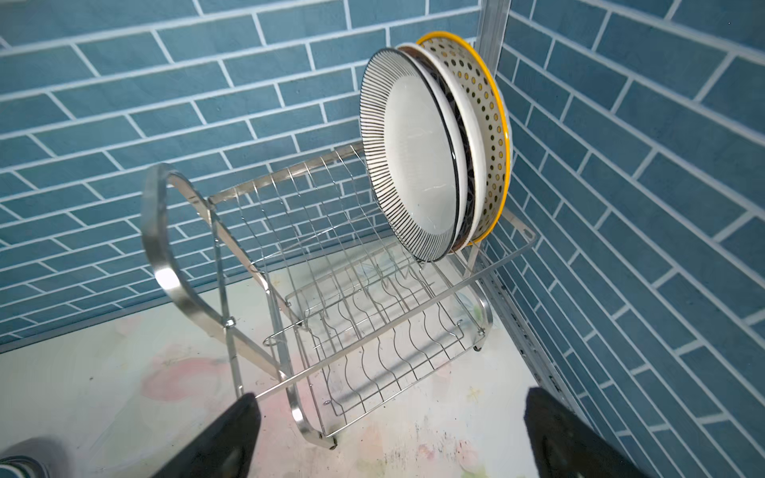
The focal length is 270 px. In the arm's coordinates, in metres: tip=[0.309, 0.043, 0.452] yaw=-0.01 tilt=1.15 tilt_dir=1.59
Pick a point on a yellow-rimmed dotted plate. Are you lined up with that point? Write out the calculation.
Yellow-rimmed dotted plate: pixel (455, 52)
Spot straight below the gripper: (404, 467)
Offset right in the image ≈ 0.059 m
Offset up in the image ≈ 0.247 m
Image right, in the arm's axes = (cos(yaw), sin(yaw)) = (cos(-0.01), sin(-0.01)) = (1.000, -0.010)
Image up, in the arm's axes = (-sin(yaw), cos(yaw)) = (0.010, 1.000)
Move = offset right · image right + offset up · image up = 0.059 · (1.000, -0.010) + 0.247 · (0.010, 1.000) = (0.061, 0.246) m
Goal = tip + move = (0.309, 0.043) + (0.061, 0.246) = (0.370, 0.289) m
Length of the move = √(0.061² + 0.246²) = 0.253 m
Lined up (within 0.02 m)? 0.253 ≥ 0.02, so no
